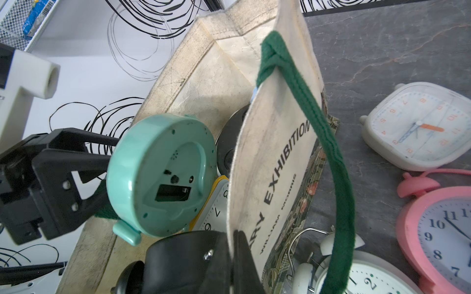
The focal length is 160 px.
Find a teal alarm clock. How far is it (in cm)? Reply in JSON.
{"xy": [141, 176], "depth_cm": 13.2}
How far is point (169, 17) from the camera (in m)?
0.540
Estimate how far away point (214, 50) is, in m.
0.219
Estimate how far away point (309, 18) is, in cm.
41.8
